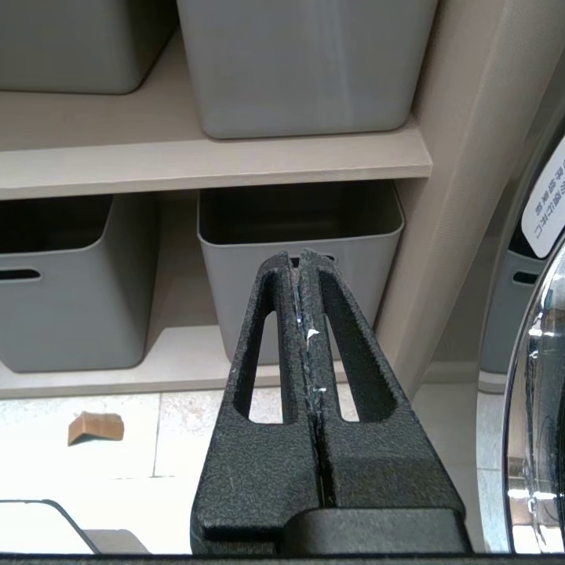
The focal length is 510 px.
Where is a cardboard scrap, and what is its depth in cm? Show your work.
Position in the image: (92, 426)
Edges: (68, 429), (123, 424)
Size in the image = √((123 - 68)² + (429 - 424)²) = 55 px
Real size ≈ 8.7 cm
Distance from the camera = focal length · real size / size in the image = 510 · 8.7 / 55 = 80.7 cm
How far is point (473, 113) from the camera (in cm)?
41.4
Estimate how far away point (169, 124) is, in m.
0.585
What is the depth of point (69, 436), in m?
0.810
